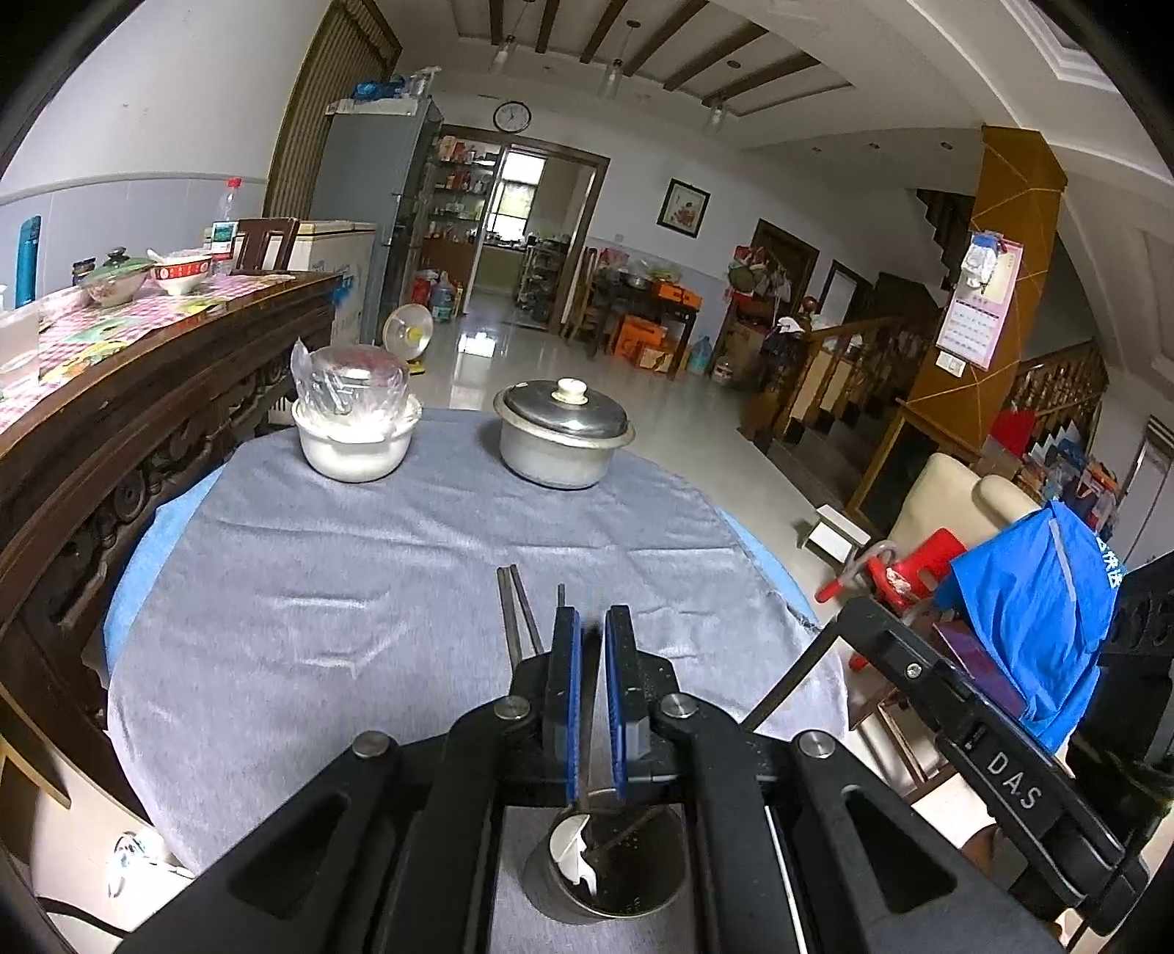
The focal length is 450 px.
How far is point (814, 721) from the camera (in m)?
0.410
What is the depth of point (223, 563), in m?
0.353
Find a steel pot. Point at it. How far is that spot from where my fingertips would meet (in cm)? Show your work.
Where the fingertips would meet: pixel (585, 621), depth ≈ 13.1 cm
Steel pot: pixel (564, 432), depth ≈ 61.6 cm
Ahead = object depth - fingertip depth = 61.6 - 13.1 = 48.5 cm
Right of the fingertips ≈ -2.9 cm
Down from the fingertips ≈ -13.3 cm
Distance = √(ahead² + right² + down²) = √(48.5² + (-2.9)² + (-13.3)²) = 50.4 cm
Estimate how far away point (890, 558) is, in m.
1.597
